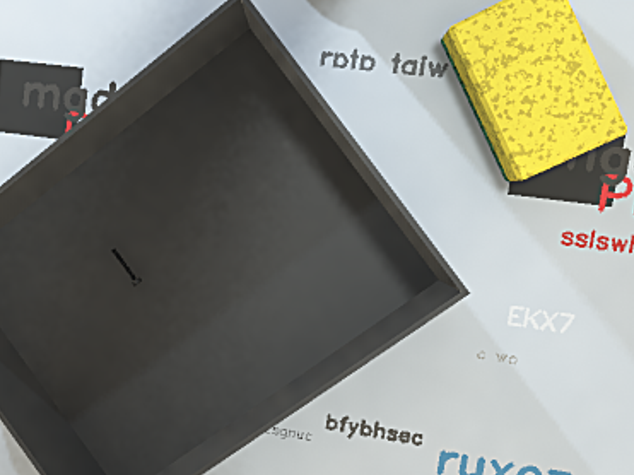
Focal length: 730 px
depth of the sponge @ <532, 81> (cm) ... 39
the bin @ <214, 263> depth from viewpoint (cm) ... 41
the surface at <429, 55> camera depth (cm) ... 41
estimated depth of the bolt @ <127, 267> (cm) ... 41
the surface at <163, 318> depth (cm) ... 41
